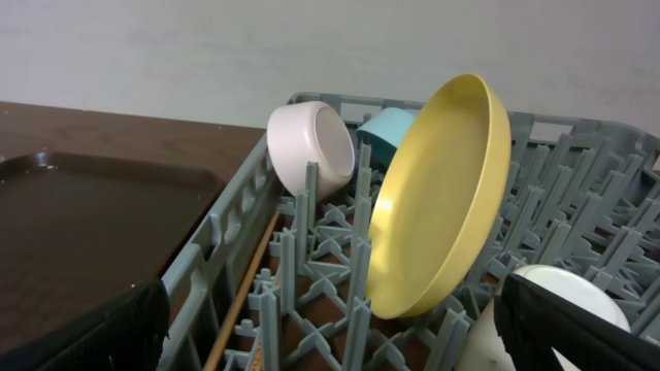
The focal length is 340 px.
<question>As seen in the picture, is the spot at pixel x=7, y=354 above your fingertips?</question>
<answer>no</answer>
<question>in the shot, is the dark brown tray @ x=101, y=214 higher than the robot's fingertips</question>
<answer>yes</answer>
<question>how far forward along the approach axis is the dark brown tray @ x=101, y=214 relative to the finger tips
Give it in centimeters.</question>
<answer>26 cm</answer>
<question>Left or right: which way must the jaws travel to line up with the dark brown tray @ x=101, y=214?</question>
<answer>left</answer>
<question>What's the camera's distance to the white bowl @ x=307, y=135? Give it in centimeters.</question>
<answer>34 cm</answer>
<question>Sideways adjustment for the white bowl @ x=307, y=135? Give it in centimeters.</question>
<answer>left by 2 cm</answer>
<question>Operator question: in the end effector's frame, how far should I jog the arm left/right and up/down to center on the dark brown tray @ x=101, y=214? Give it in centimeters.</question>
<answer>left by 26 cm and down by 12 cm</answer>
